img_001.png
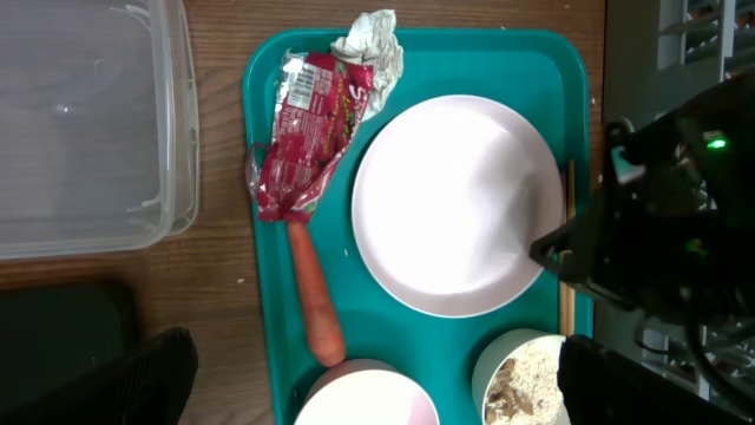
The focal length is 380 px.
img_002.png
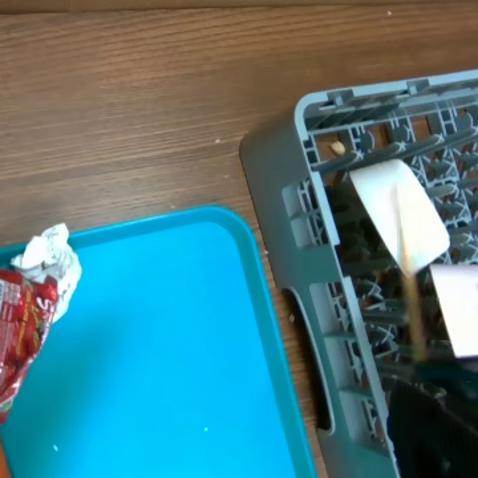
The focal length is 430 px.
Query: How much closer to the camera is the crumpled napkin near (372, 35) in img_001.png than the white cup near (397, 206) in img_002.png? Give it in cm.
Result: 11.8 centimetres
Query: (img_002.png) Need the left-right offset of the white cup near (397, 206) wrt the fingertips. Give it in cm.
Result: 19.3 centimetres to the right
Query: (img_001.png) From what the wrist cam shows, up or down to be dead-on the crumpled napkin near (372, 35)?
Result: up
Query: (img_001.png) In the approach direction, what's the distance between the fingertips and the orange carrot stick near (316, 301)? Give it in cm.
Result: roughly 17.3 centimetres
